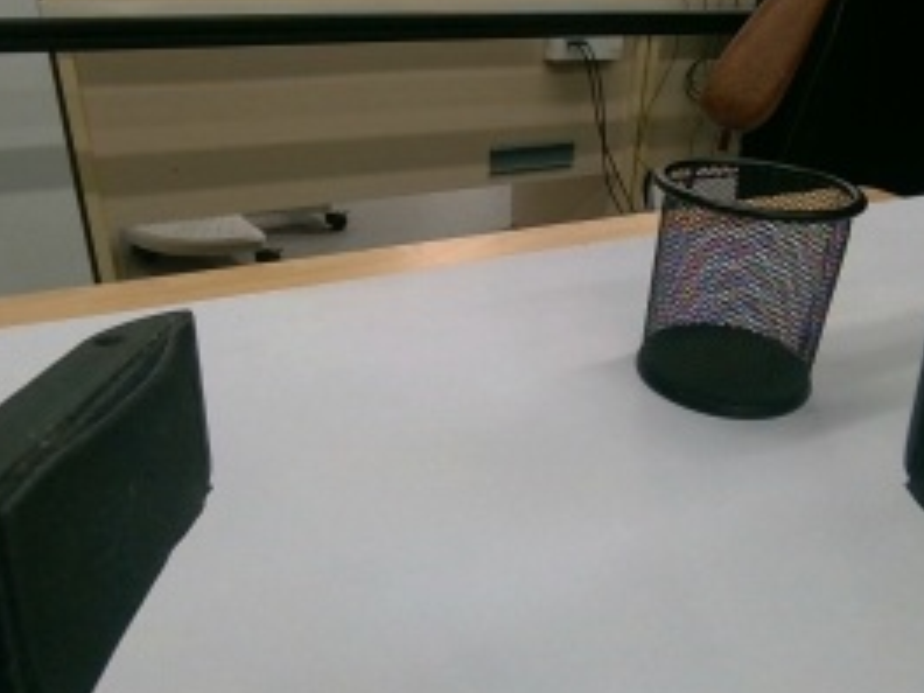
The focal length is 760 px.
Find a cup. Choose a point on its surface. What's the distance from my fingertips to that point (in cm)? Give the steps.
Where the fingertips would meet: pixel (542, 337), depth ≈ 11.2 cm
Cup: pixel (757, 215), depth ≈ 29.8 cm
Ahead = object depth - fingertip depth = 29.8 - 11.2 = 18.6 cm
Right of the fingertips ≈ 10.3 cm
Down from the fingertips ≈ -3.7 cm
Straight-line distance = √(ahead² + right² + down²) = √(18.6² + 10.3² + (-3.7)²) = 21.6 cm
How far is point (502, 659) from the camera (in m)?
0.216
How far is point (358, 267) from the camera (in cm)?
52.7
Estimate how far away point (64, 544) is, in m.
0.064
